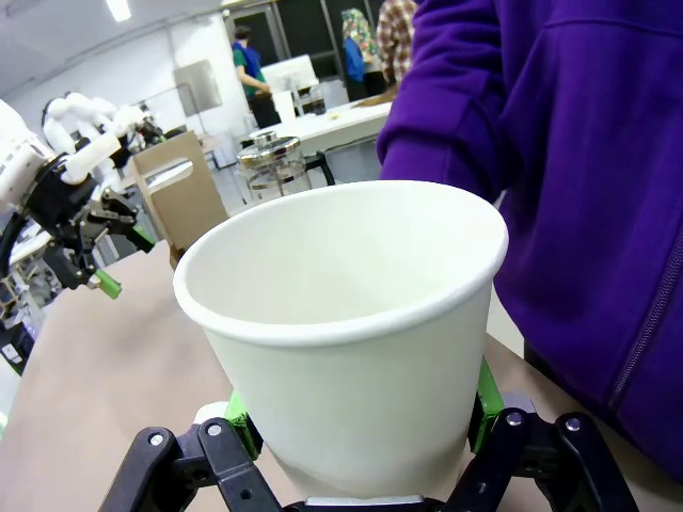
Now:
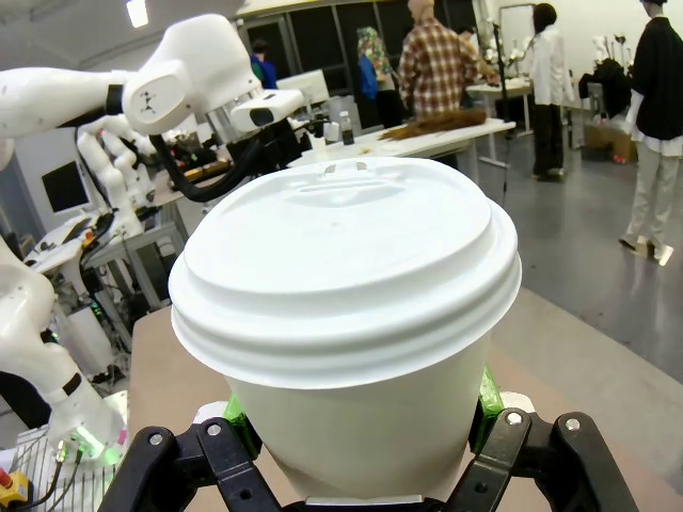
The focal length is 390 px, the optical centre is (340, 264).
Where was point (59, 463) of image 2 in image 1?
out of view
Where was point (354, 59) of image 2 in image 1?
[341, 42]
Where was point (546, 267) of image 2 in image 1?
hidden
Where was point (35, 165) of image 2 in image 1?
hidden
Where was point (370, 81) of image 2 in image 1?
[357, 63]
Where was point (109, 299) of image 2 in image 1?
hidden
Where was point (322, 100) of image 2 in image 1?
[310, 86]
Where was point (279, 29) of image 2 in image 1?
[265, 17]
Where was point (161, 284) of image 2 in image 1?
hidden
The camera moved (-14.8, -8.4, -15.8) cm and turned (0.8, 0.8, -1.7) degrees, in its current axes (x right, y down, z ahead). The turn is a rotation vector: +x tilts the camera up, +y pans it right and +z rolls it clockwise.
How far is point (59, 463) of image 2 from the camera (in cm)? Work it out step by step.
In image 1: out of view, so can't triangulate
Depth: about 57.9 cm
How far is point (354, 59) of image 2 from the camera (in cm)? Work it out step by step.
In image 1: (341, 42)
Lens distortion: too large to triangulate
Depth: about 574.4 cm
